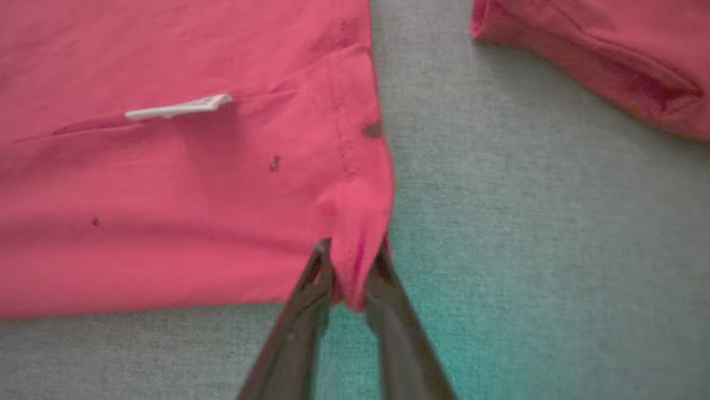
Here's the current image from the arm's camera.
In the depth comparison of the point at 372,43 and the garment at 609,51, the closer one is the garment at 609,51.
Seen from the camera, the point at 631,245 lies at a depth of 12 cm.
The depth of the point at 110,121 is 13 cm.
